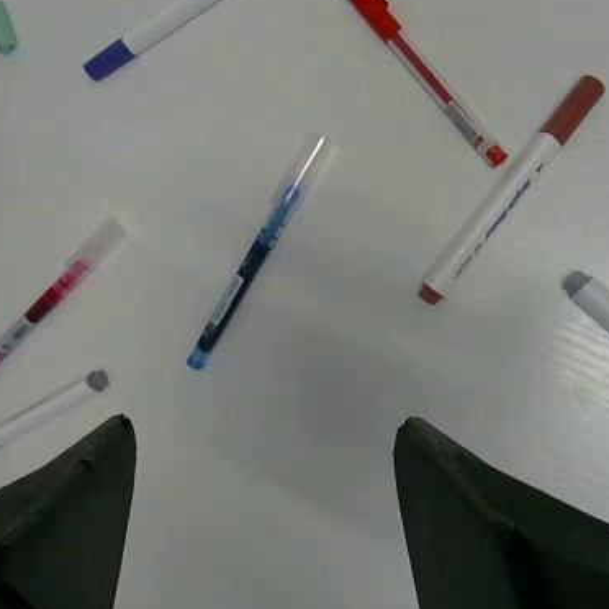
### Splitting the image down the middle and listing items per half, on which half's list, right or left, does the red pen seen at (405, 51) appear?
(A) left (B) right
B

### Suppose the maroon cap seen at (575, 108) gets nudged to the right in the picture; would it end up more centred?
(A) no (B) yes
A

### If a robot asked for the item further right, in the camera's view, chose wrongly, which did it take, the maroon cap seen at (575, 108) or the red pen seen at (405, 51)?
(A) the red pen (B) the maroon cap
A

